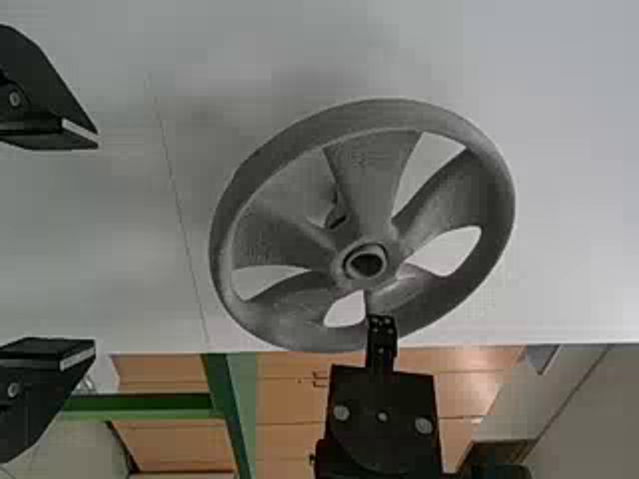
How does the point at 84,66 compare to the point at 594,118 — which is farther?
the point at 594,118

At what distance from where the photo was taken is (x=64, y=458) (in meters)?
1.616

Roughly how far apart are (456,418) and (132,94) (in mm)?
1891

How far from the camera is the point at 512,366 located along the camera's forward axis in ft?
5.474

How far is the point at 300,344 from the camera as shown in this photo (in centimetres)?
47.5

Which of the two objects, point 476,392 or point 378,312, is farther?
point 476,392

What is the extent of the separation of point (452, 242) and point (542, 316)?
0.726 feet

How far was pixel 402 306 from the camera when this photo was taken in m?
0.493

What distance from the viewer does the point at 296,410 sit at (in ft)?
5.755

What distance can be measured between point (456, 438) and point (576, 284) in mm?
1621

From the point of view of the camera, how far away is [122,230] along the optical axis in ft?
1.639

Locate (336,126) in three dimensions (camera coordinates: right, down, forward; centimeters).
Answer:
(1.0, -7.4, 28.7)

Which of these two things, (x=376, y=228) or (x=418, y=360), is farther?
(x=418, y=360)

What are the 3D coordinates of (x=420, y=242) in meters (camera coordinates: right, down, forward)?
(0.092, 0.003, 0.409)

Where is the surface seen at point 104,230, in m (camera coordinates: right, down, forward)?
(-0.260, -0.011, 0.497)

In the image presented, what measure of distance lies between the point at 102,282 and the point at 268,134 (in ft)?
1.015

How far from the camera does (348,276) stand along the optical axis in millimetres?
407

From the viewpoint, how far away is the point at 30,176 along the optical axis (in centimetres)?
44.3

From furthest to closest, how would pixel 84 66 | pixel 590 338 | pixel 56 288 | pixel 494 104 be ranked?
pixel 590 338 > pixel 56 288 > pixel 494 104 > pixel 84 66

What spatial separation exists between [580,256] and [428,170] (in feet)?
0.854

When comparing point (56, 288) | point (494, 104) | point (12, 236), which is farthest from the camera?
point (56, 288)

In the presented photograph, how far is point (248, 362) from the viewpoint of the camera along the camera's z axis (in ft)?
2.931

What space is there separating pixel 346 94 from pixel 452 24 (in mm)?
107
